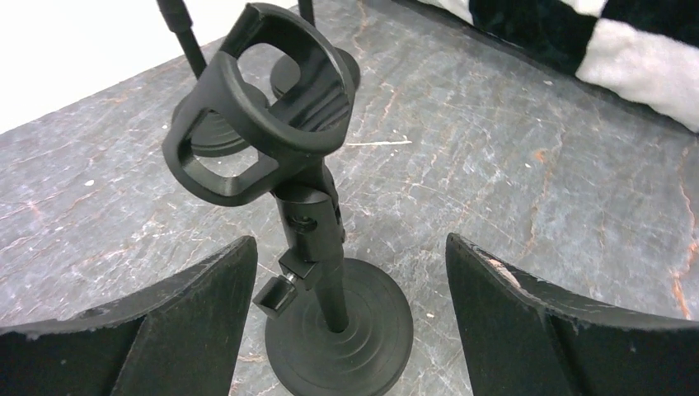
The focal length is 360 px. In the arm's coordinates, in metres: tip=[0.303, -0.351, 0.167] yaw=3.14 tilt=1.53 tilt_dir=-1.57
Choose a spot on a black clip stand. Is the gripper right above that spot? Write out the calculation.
Black clip stand: at (338, 334)
Going straight down, the gripper lands at: (350, 243)
Error right in the image ≈ -0.017 m
Error up in the image ≈ 0.006 m, ignoring height (the point only appears below the landing spot because of the viewpoint)
Image right, in the arm's axes = (cos(yaw), sin(yaw)) = (cos(3.14), sin(3.14)) = (-1.000, 0.002)
Image up, in the arm's axes = (-sin(yaw), cos(yaw)) = (-0.002, -1.000)
Move = error right · image right + error up · image up = -0.017 · (-1.000, 0.002) + 0.006 · (-0.002, -1.000) = (0.017, -0.006) m
Goal = tip + move = (0.303, -0.351) + (0.017, -0.006) = (0.320, -0.357) m
Length of the move = √(0.017² + (-0.006)²) = 0.018 m
Lined up (within 0.02 m)? 0.018 < 0.02, so yes
